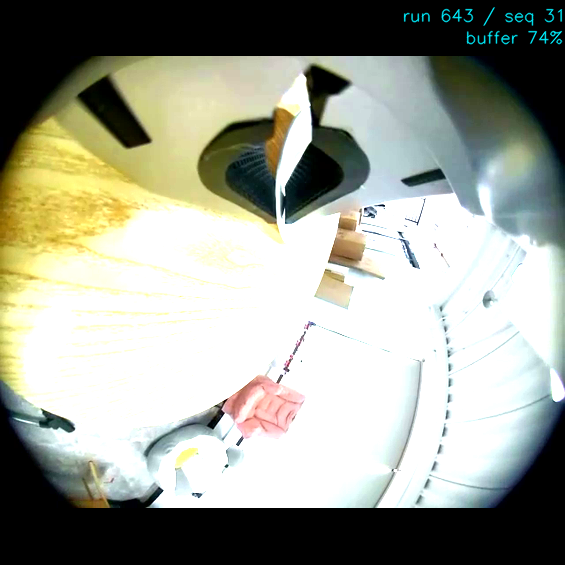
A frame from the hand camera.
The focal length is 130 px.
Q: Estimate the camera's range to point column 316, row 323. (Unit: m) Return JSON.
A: {"value_m": 1.9}
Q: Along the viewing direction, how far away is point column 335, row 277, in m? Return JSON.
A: {"value_m": 2.3}
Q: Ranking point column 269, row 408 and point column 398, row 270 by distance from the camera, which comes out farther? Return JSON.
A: {"value": "point column 398, row 270"}
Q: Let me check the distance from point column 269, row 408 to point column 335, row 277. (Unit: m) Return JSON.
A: {"value_m": 2.2}
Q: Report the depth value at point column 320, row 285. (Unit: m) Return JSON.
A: {"value_m": 2.2}
